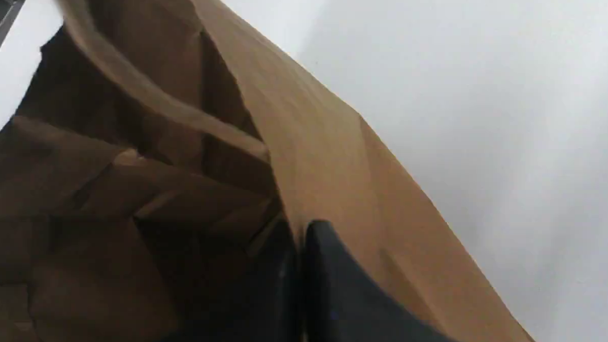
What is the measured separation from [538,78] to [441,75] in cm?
7.0

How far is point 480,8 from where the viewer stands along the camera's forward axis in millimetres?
360

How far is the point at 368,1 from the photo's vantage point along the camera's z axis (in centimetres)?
42.1

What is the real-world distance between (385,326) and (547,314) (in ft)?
0.891

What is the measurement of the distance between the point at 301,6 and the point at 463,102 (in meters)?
0.204

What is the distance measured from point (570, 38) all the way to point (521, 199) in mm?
116

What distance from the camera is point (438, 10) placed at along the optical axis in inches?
14.93

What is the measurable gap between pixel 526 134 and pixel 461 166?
0.048 metres

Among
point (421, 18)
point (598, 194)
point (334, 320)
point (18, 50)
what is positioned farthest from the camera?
point (18, 50)

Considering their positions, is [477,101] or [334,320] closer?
[334,320]

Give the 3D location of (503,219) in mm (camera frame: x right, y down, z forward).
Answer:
(135, 33, 318)

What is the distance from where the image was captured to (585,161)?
0.976 ft

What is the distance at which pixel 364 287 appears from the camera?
0.084 m

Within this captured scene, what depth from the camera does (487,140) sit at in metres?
0.335

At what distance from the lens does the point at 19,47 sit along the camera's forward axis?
63.6 cm

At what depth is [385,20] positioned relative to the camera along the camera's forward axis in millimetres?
406

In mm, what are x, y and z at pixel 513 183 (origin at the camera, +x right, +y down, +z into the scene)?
(143, 9, 320)

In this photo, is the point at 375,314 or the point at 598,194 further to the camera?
the point at 598,194

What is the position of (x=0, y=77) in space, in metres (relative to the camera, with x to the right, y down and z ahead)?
(-0.423, -0.130, 0.642)

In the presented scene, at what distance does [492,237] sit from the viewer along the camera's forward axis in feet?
1.049

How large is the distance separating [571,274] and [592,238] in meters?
0.025

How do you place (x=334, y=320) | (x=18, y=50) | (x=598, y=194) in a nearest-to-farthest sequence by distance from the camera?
(x=334, y=320)
(x=598, y=194)
(x=18, y=50)

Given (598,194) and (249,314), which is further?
(598,194)
